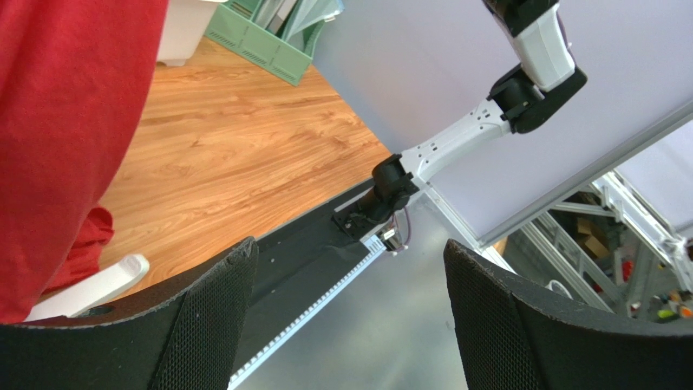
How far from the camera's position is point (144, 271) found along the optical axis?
1.407 ft

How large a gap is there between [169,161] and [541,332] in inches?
23.87

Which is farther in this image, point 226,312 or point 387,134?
point 387,134

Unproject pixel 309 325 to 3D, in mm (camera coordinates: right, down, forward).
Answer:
(-63, 194, 536)

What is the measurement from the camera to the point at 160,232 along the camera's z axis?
0.493 meters

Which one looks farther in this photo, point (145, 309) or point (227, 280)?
point (227, 280)

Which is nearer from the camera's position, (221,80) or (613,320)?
(613,320)

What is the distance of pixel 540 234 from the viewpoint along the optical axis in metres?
2.885

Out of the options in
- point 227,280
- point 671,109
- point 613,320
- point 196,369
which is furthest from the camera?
point 671,109

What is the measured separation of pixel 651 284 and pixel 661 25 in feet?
9.011

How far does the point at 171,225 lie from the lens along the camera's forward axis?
0.506m

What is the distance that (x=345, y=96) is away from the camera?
3.423ft

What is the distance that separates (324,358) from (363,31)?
82.0 centimetres

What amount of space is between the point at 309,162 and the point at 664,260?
2.639m

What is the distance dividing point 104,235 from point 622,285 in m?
3.740

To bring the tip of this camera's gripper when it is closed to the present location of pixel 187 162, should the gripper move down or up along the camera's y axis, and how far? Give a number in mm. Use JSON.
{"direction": "up", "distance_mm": 79}

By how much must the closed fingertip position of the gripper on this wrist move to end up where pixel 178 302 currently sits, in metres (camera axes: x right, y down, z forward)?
(-0.038, 0.005, -0.070)

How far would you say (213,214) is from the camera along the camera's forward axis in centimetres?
55.7

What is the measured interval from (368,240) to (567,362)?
66.2 cm

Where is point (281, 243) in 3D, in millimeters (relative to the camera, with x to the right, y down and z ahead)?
(-119, 76, 596)

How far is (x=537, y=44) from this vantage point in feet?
1.476

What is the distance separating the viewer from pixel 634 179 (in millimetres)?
3152

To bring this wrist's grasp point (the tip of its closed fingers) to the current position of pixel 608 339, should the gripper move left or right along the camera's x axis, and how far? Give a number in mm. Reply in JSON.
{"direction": "right", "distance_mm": 39}

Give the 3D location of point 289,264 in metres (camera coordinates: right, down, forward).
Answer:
(-0.102, 0.108, 0.580)

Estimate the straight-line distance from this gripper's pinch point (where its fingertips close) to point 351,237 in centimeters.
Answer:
54.8

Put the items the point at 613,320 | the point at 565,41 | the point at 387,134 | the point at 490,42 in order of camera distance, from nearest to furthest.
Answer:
the point at 613,320 → the point at 565,41 → the point at 490,42 → the point at 387,134

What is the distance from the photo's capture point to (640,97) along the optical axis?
0.691 meters
